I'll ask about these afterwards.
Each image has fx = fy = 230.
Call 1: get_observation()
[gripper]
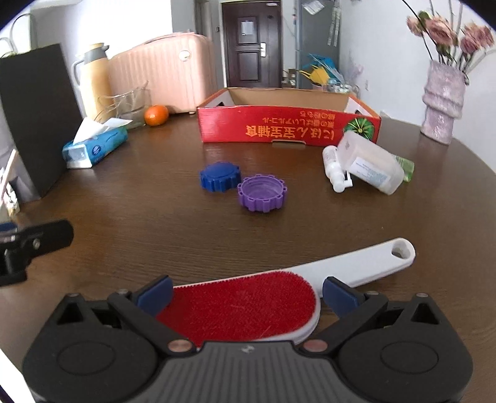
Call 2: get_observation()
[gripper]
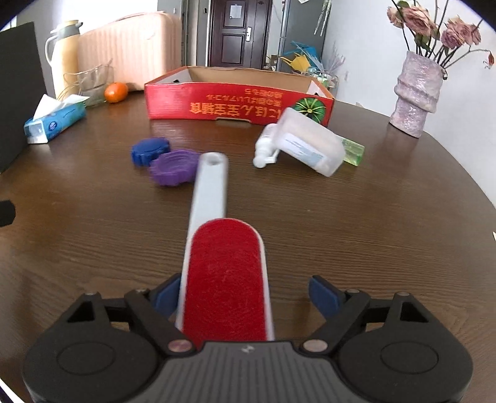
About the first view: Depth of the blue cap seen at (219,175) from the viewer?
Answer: 0.284 m
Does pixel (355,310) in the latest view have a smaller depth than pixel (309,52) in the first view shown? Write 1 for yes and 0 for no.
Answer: 1
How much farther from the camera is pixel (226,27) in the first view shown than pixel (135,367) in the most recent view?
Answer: 3.300 m
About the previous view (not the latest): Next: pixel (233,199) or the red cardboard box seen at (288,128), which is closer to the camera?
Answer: pixel (233,199)
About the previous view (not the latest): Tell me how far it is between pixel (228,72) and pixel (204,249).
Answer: 4.985 m
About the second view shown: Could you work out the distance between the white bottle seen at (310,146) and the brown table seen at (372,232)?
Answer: 0.117 m
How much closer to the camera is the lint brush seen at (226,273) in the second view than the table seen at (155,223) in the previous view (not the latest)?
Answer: 0.125 m
